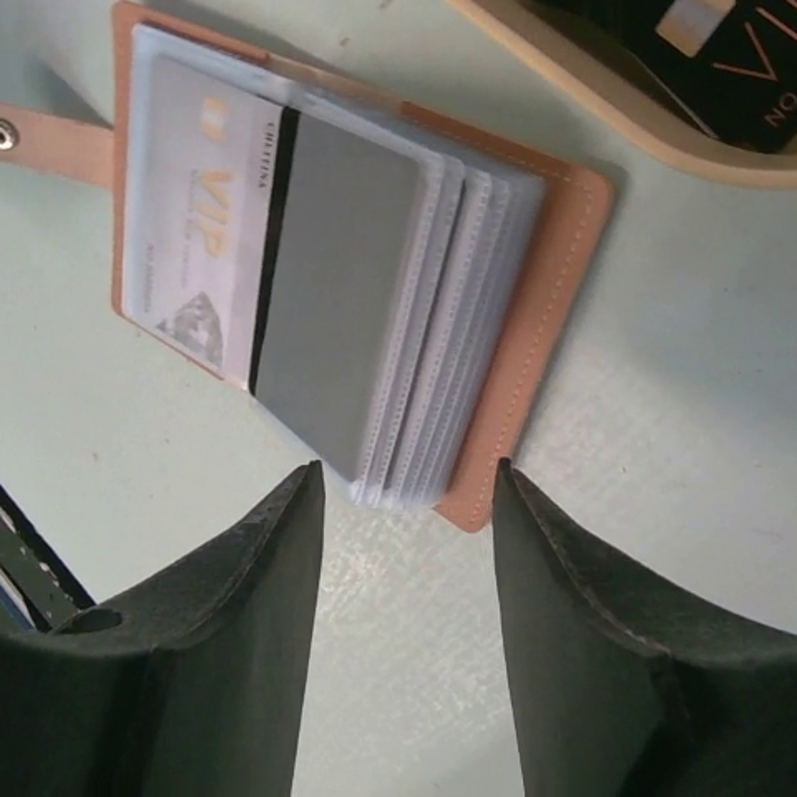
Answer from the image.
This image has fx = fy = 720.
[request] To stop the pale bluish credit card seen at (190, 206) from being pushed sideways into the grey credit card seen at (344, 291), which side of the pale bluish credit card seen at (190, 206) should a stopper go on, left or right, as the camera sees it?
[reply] Right
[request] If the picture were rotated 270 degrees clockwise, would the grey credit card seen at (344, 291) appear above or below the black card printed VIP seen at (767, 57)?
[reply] Below
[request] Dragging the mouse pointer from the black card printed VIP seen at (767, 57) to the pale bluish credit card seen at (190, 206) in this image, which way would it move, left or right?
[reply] Left
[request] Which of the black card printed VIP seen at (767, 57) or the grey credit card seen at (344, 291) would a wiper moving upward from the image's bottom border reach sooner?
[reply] The grey credit card
